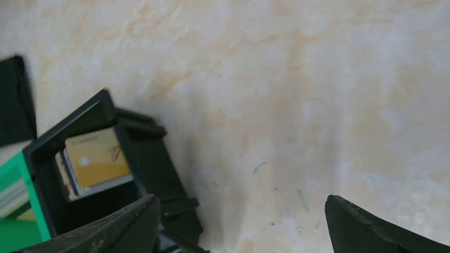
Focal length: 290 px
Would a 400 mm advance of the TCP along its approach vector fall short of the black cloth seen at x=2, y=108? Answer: no
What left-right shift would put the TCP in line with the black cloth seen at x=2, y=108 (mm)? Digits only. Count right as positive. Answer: -350
